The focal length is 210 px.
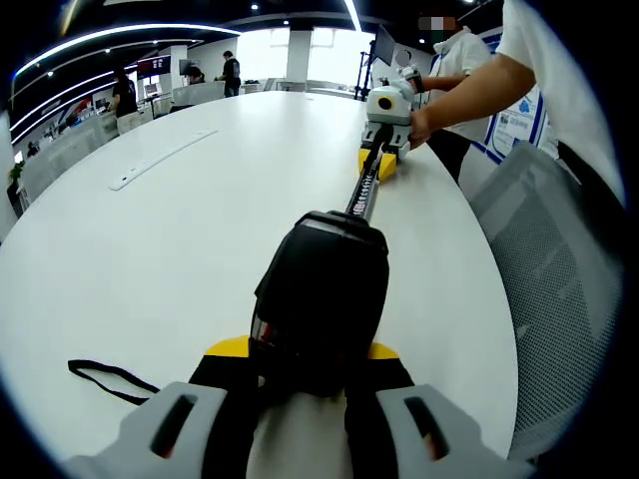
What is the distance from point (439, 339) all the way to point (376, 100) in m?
0.342

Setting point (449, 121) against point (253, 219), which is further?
point (449, 121)

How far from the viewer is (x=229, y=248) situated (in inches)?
6.88

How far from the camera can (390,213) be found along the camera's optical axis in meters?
0.240

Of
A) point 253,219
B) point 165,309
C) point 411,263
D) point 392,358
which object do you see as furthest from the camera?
point 253,219

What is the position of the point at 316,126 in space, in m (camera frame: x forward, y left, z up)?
(0.513, -0.016, 0.322)

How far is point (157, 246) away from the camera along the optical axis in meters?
0.165

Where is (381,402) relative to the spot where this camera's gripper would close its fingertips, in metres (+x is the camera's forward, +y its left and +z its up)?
(-0.061, -0.021, 0.004)

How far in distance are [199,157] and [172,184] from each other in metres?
0.098

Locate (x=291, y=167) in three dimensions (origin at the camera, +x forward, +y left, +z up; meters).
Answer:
(0.300, 0.029, 0.115)

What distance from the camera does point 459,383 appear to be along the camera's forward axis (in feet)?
0.333

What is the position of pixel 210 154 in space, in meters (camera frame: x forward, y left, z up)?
(0.325, 0.180, 0.162)

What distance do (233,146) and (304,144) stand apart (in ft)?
0.456

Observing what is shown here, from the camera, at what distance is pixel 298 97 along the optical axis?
3.590ft

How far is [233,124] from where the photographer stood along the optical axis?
488mm

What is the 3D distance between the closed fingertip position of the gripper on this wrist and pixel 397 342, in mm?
61

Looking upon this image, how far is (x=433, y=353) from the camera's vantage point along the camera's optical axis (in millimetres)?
121

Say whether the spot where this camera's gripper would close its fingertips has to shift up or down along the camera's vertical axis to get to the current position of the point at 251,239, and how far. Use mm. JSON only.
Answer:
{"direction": "up", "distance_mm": 62}

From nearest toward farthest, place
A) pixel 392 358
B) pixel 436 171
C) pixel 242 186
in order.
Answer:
1. pixel 392 358
2. pixel 242 186
3. pixel 436 171

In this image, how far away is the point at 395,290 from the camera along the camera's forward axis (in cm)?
16.1

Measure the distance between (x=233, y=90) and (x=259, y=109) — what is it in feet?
12.017

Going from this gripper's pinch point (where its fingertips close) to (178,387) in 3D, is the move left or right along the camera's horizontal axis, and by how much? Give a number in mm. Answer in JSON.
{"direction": "left", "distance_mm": 52}

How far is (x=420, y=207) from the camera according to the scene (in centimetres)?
26.3

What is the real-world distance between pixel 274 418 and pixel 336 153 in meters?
0.393

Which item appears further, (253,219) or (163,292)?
(253,219)

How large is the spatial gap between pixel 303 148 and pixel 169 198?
9.92 inches

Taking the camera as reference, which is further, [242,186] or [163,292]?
[242,186]
